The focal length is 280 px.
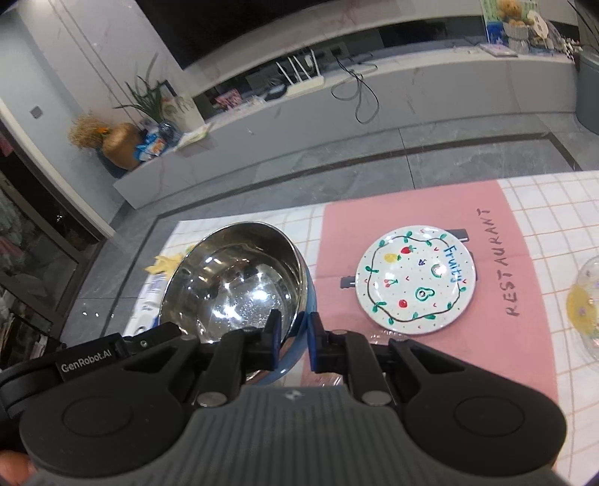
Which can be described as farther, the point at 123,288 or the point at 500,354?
the point at 123,288

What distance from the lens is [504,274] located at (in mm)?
259

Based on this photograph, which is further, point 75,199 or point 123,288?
point 75,199

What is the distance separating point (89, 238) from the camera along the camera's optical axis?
196.8 centimetres

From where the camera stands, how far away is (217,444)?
42 mm

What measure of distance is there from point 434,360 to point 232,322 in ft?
0.472

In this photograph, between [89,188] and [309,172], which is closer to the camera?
[309,172]

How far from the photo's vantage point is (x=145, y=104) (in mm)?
1347

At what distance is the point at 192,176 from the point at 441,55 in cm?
155.3

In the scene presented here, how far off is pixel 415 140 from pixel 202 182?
4.131ft

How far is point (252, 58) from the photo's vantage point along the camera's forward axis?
1.214 meters

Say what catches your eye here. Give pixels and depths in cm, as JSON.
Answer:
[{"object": "pink mat", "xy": [493, 249], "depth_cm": 28.2}]

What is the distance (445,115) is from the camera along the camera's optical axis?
105.4 centimetres

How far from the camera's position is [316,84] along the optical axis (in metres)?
1.120

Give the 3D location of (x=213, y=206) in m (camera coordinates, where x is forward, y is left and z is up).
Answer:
(1.429, 0.435, 0.238)

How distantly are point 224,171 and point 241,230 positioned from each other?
1497 millimetres

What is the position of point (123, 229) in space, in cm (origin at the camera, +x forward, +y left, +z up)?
(189.7, 134.3, 17.4)

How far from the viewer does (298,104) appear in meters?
1.163
